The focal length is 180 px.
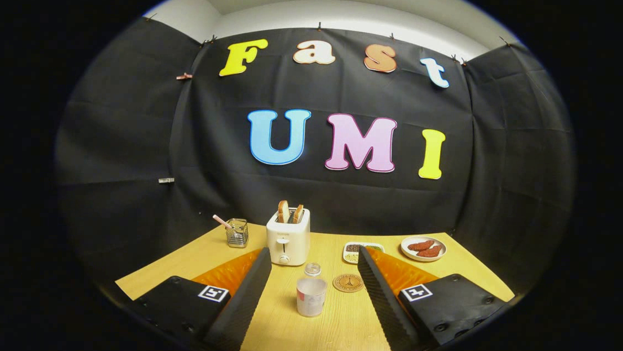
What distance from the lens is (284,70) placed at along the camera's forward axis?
839 mm

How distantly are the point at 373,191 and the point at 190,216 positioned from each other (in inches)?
40.26

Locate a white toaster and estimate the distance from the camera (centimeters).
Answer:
(288, 241), 47.6 centimeters

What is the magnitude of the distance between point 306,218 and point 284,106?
0.628 metres

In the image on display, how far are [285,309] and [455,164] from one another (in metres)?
1.173

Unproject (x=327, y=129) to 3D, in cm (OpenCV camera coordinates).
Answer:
(7.5, -25.4, 84.5)

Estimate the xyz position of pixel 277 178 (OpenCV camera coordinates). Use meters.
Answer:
(-0.163, 0.018, 0.857)

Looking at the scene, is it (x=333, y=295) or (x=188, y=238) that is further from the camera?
(x=188, y=238)

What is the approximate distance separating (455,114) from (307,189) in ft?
3.562

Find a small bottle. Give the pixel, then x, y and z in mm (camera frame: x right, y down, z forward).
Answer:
(312, 270), at (1, 190, 278)

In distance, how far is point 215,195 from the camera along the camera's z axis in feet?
2.835

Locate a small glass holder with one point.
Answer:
(237, 232)

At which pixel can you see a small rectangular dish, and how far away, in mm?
(353, 251), 596 mm

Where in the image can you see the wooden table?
[341, 329]

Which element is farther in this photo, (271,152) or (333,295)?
(271,152)

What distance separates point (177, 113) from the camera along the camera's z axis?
81.0 centimetres

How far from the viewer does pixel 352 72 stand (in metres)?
0.833

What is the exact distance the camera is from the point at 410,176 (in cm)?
84.2

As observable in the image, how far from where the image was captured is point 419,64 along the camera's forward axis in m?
0.819

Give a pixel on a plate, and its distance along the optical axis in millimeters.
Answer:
(423,249), 557 millimeters

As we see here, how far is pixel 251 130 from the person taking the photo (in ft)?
2.791

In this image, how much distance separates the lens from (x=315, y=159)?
84.9 centimetres

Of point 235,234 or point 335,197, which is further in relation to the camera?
point 335,197
